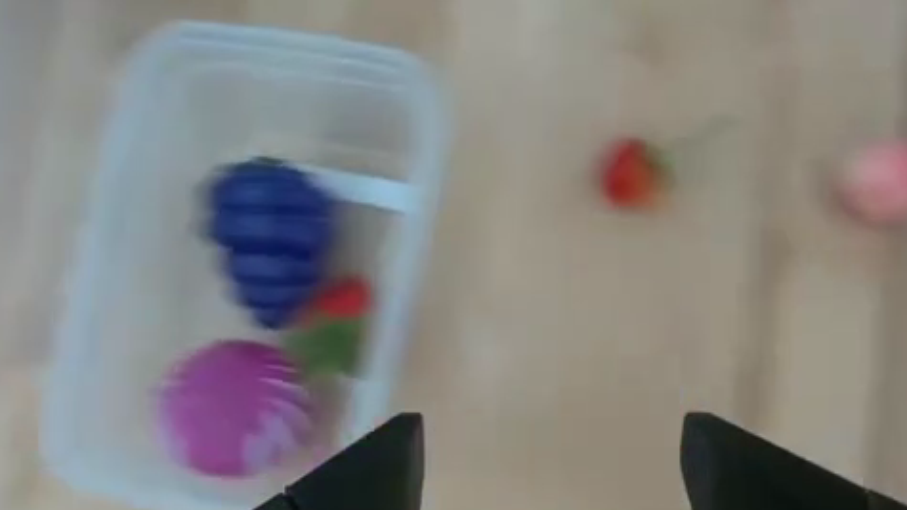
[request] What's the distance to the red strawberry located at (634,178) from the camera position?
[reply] ~23.7 cm.
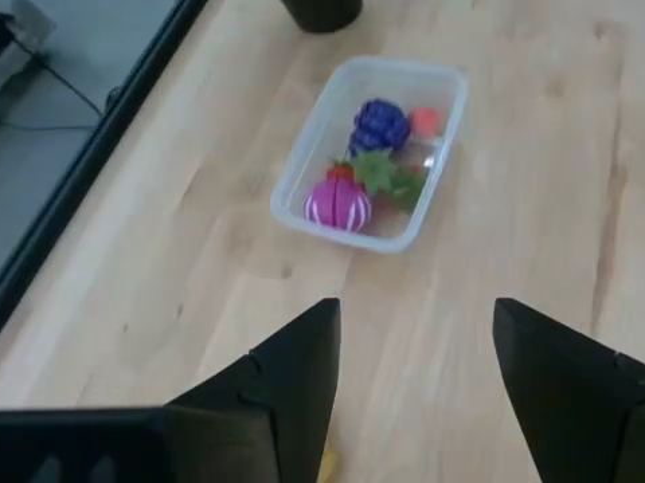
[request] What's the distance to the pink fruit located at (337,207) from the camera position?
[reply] ~33.2 cm.
